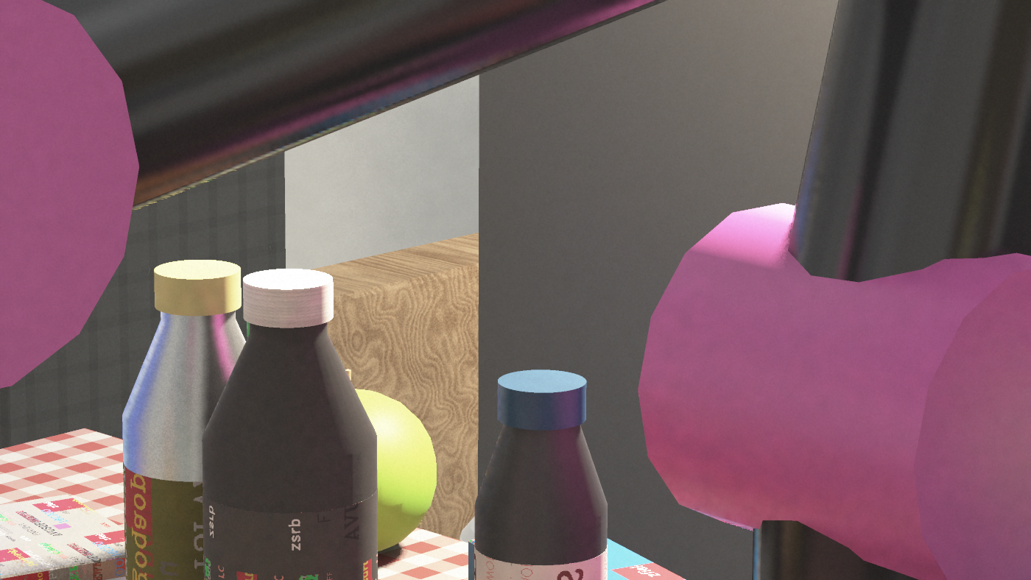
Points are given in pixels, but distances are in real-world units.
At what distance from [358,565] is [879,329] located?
21.4 centimetres

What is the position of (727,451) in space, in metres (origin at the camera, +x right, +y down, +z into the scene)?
(0.067, 0.051, 1.113)

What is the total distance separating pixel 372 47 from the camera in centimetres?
97.0

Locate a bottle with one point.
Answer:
[541, 486]

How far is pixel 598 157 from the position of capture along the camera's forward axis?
179.1 centimetres

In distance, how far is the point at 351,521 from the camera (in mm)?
1180

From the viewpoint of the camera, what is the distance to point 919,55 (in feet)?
3.56

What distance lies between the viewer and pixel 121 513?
1537 millimetres

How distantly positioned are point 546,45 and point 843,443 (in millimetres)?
154

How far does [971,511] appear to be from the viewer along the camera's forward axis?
1.07m

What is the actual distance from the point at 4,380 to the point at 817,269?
29.5 cm

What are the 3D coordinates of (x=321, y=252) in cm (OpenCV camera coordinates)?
(-23.8, -4.6, 435.9)

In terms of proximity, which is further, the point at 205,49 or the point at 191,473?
the point at 191,473

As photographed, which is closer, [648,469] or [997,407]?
[997,407]

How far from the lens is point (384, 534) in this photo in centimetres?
145.8

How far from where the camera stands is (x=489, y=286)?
186.1cm

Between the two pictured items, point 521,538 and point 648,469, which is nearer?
point 521,538

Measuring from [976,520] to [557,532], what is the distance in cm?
16.6
